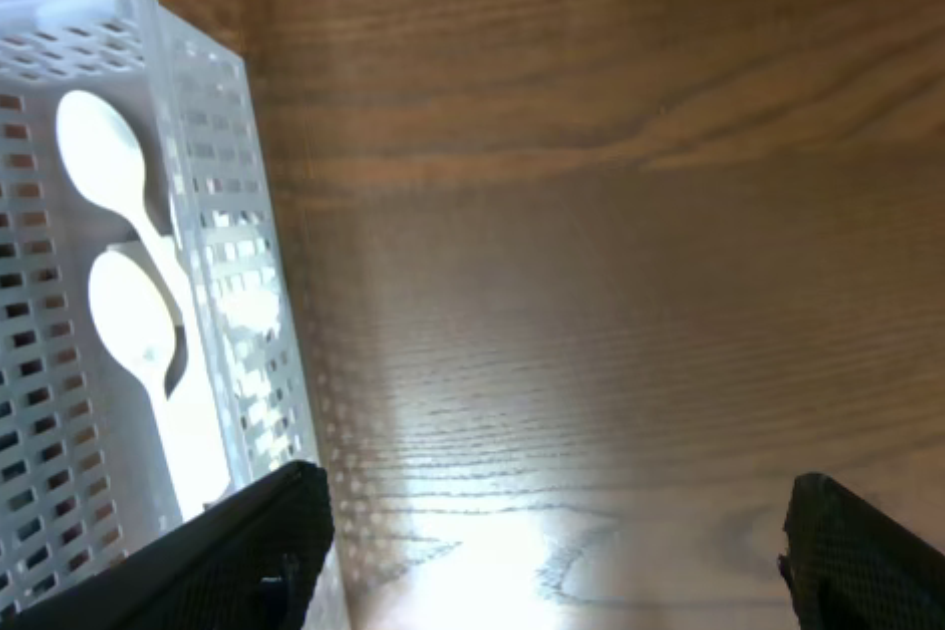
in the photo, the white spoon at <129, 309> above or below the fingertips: Above
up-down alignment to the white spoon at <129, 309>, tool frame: Down by 7.1 centimeters
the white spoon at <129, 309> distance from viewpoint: 31.1 centimeters
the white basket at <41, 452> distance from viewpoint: 29.3 centimeters
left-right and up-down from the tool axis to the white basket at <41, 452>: Left by 23.4 centimeters / down by 12.1 centimeters
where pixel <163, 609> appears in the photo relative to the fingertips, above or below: Below
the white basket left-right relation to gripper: Left
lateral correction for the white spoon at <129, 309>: Left by 20.6 centimeters
